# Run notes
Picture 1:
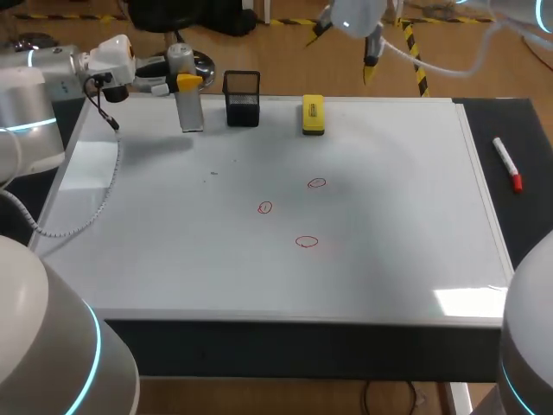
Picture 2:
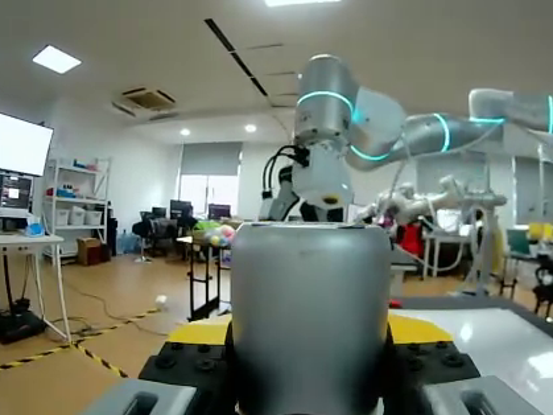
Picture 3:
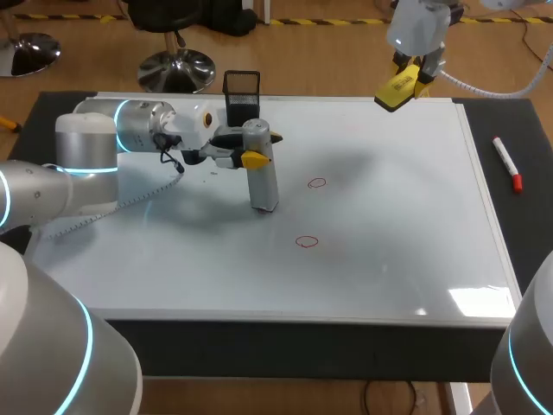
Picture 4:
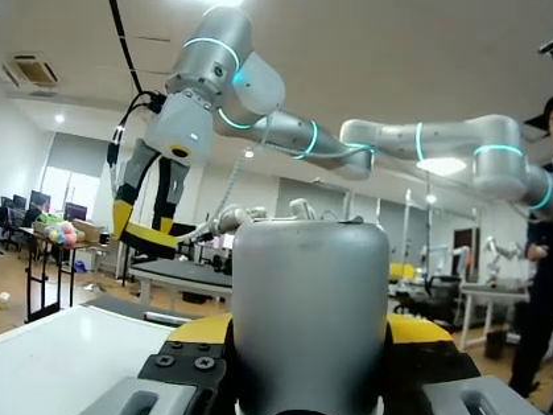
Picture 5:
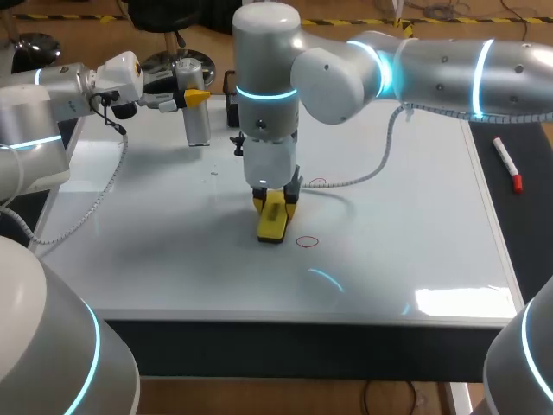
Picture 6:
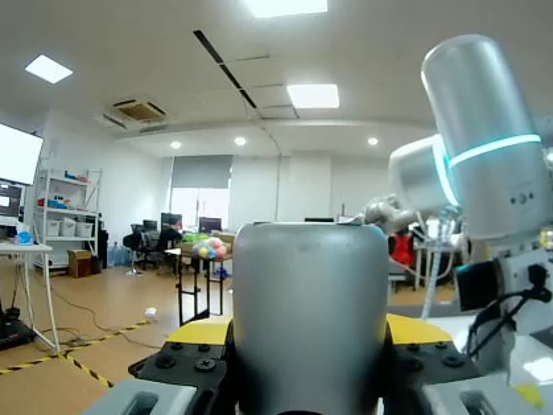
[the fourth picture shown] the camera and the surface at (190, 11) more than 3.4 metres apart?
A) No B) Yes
A
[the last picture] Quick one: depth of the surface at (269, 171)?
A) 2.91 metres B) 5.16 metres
B
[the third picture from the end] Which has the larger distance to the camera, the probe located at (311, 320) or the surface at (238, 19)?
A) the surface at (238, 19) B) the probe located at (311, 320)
A
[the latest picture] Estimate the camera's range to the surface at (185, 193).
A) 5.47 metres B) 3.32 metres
A
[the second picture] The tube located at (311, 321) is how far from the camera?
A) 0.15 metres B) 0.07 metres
B
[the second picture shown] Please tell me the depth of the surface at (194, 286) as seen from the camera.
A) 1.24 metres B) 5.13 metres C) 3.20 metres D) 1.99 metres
C
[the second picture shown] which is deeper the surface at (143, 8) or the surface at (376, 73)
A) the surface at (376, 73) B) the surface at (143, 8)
A
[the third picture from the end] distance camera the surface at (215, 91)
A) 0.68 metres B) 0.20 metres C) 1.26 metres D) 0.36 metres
D
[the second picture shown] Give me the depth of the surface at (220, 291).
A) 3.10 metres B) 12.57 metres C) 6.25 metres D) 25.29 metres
A
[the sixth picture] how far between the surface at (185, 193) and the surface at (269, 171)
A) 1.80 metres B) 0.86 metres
A
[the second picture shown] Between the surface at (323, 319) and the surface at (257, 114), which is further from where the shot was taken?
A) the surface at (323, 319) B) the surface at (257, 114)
B
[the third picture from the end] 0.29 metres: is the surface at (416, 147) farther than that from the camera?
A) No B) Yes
B
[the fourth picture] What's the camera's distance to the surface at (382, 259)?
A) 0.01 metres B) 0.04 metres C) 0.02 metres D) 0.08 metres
D
